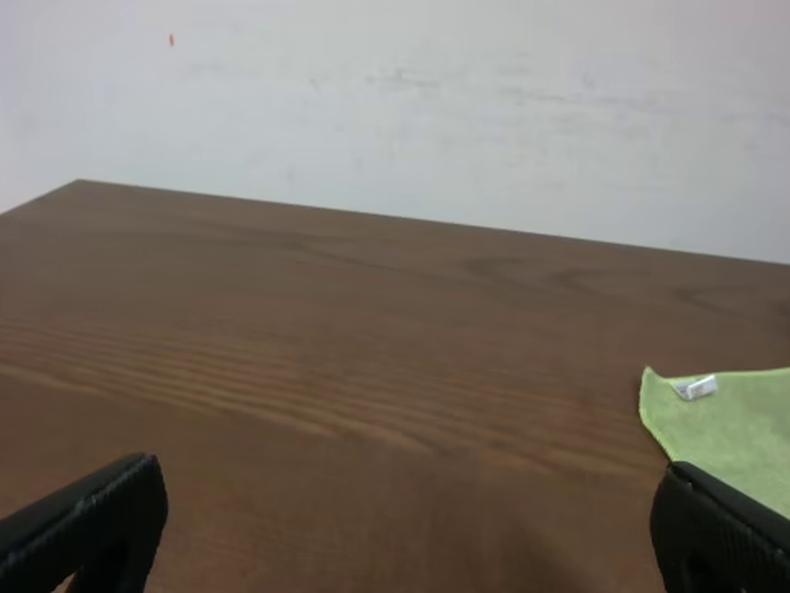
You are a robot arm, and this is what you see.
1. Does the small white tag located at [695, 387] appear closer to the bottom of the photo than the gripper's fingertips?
No
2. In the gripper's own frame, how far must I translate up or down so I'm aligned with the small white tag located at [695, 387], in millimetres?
Down by 155 mm
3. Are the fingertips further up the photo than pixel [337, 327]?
No
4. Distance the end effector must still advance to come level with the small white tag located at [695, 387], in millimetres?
About 246 mm
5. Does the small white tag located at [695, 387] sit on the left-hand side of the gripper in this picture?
No
